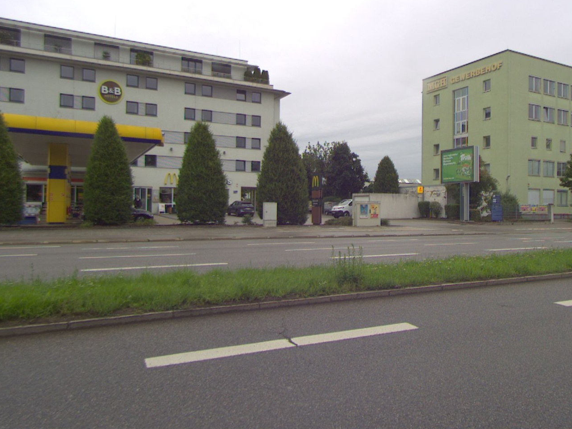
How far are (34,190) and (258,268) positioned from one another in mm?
54430

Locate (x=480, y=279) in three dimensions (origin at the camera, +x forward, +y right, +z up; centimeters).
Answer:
(773, 351, -112)

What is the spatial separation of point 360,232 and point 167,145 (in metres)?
33.0

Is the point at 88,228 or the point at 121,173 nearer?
the point at 88,228

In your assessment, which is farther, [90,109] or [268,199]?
[90,109]

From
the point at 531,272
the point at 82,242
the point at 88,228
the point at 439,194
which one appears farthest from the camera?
the point at 439,194

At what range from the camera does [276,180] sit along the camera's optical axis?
26.9 metres

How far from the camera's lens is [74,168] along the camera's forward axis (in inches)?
1805

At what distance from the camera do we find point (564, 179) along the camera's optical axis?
1727 inches

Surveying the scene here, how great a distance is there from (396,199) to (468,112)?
2051 cm

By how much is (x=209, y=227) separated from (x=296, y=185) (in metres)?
6.85

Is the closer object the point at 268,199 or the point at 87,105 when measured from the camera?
the point at 268,199

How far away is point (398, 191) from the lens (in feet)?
138

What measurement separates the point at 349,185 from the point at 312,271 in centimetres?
4507

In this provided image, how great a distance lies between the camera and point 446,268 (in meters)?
7.88

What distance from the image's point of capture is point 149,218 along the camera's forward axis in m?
24.7

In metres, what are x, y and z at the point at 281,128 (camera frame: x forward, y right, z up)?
(27.77, -0.24, 5.24)

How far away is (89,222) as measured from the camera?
2278cm

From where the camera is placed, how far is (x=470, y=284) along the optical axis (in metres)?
7.48

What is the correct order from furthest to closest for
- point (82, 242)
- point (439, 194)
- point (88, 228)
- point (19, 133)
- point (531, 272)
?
1. point (439, 194)
2. point (19, 133)
3. point (88, 228)
4. point (82, 242)
5. point (531, 272)

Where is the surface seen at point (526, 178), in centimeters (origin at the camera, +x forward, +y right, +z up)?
(5086, 2897, 419)

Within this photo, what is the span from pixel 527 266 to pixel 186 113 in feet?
155

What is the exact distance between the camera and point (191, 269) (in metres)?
6.70
